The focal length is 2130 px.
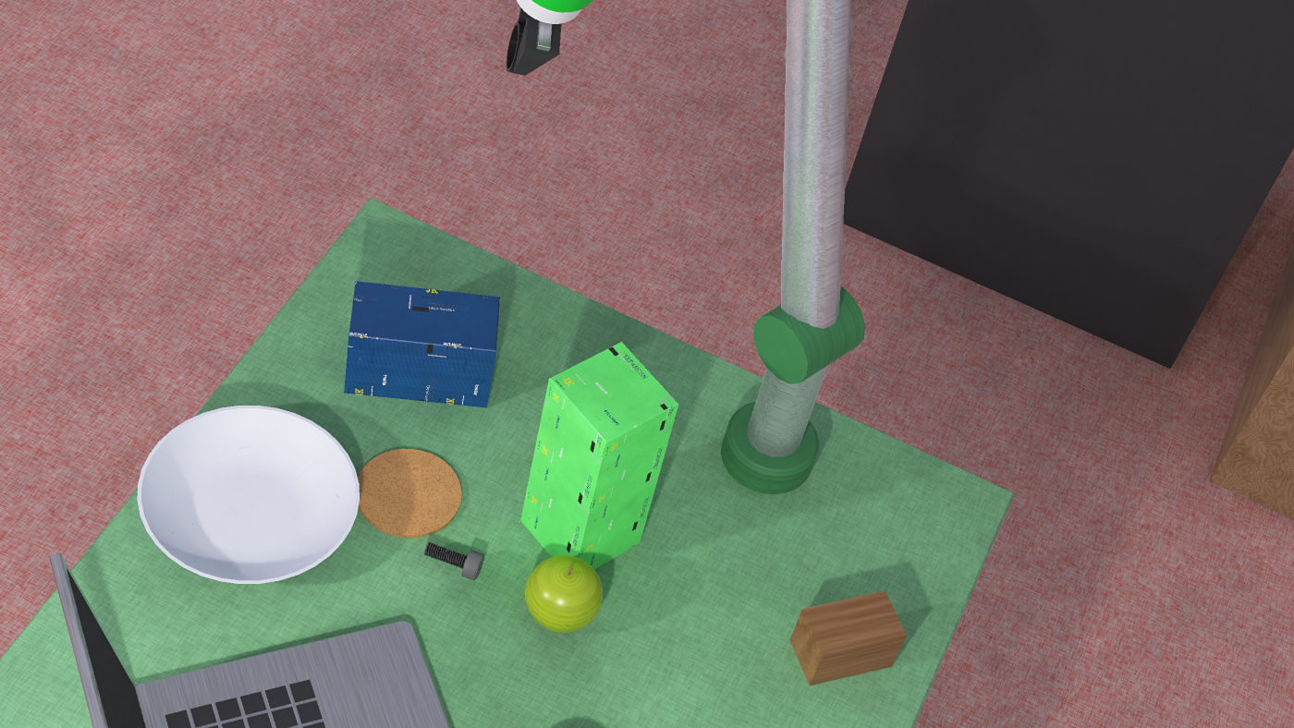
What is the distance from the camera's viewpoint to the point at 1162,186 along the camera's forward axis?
2.664 meters

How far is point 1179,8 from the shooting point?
2.478 metres

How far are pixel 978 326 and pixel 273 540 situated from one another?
1.382 meters

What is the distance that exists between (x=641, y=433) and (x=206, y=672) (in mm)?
377

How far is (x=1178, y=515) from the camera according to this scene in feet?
8.902

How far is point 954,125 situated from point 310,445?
1.244m

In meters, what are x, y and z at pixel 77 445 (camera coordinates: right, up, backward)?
(-0.671, -0.096, -2.512)

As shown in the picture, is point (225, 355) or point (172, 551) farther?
point (225, 355)

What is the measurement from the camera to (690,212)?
2.911 m

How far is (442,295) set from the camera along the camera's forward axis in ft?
5.934

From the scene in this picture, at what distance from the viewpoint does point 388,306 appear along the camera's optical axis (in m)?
1.792

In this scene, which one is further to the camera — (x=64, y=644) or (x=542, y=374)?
(x=542, y=374)

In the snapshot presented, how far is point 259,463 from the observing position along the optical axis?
1760 mm

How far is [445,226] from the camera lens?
2.823 meters

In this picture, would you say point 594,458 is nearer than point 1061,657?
Yes

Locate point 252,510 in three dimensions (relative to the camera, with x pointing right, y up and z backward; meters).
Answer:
(-0.320, -0.119, -1.731)

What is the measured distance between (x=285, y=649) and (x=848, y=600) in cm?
44.8
